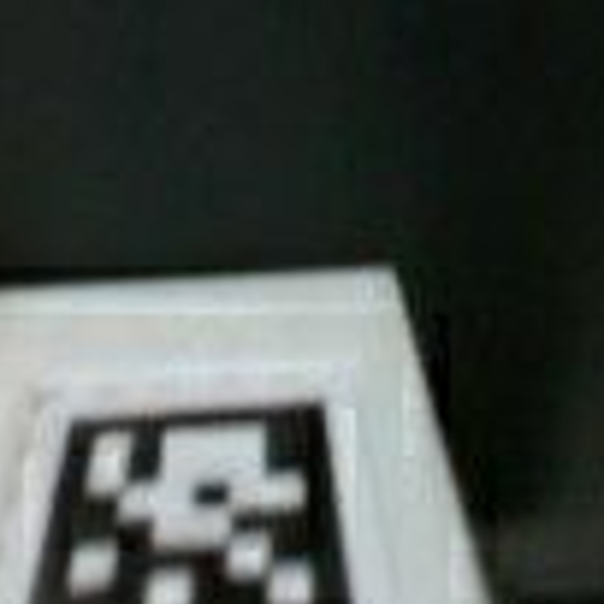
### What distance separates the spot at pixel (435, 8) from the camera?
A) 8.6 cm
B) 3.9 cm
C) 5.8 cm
A

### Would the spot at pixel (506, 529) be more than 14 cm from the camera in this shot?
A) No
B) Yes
A

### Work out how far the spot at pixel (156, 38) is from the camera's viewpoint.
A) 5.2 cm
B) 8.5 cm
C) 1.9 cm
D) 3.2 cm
B

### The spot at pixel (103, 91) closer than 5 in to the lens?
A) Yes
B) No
A

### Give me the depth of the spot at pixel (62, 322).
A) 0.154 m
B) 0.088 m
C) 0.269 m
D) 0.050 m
B

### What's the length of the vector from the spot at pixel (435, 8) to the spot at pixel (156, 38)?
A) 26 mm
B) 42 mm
A

